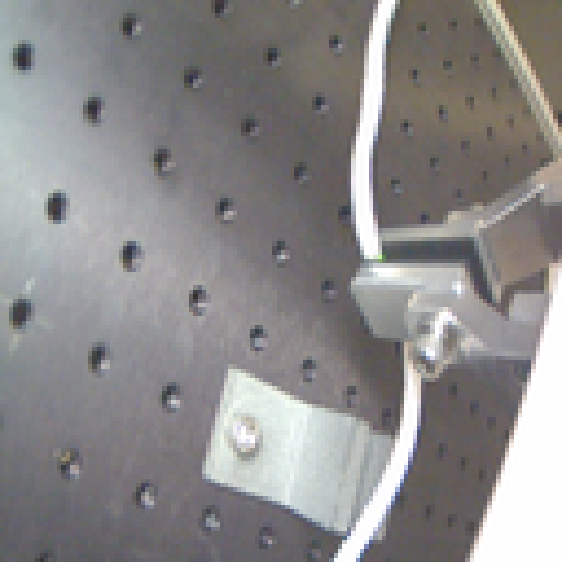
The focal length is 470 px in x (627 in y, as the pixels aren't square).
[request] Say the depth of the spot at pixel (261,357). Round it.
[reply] about 16 centimeters
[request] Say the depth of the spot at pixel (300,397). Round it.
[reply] about 17 centimeters
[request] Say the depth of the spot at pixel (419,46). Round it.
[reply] about 22 centimeters
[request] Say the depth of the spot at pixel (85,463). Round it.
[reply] about 12 centimeters
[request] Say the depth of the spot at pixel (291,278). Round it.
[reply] about 17 centimeters
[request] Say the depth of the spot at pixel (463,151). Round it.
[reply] about 24 centimeters
